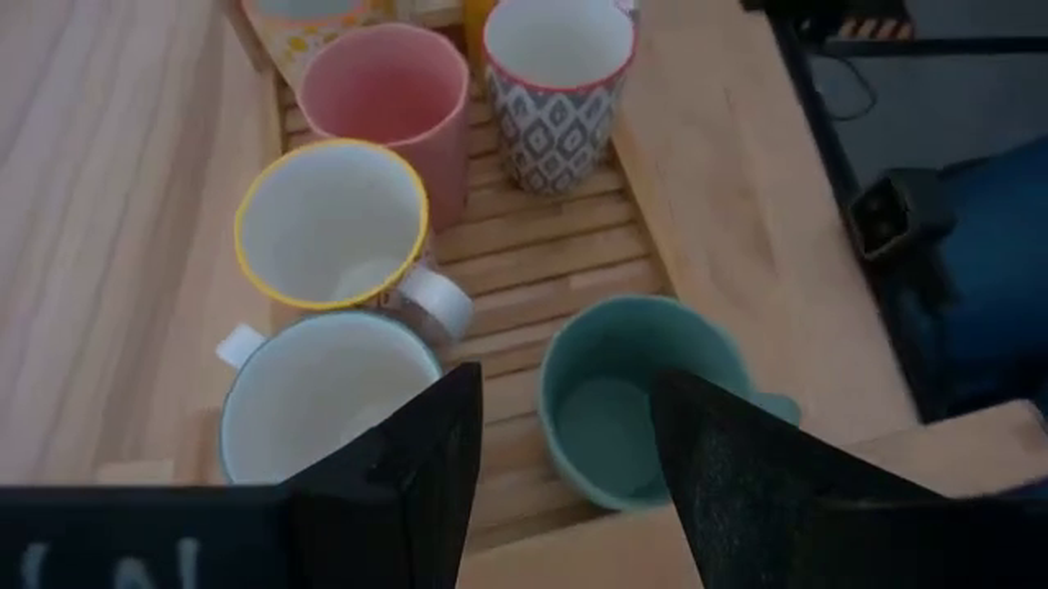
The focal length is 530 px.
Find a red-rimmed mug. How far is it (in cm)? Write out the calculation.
Pixel: (559, 43)
Edges: (488, 96), (618, 96)
Span in pixels = 618 - 488 = 130 px
Physical span ≈ 7.2 cm
Distance = focal length × physical span / span in pixels = 530 × 7.2 / 130 = 29.4 cm
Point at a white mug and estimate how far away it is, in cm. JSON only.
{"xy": [329, 377], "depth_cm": 21.8}
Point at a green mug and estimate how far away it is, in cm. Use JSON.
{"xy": [634, 336], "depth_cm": 25.7}
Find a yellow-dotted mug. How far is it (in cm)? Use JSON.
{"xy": [333, 215], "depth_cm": 27.9}
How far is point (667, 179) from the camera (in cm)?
38.4
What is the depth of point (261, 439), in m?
0.204
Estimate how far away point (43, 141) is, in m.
0.388
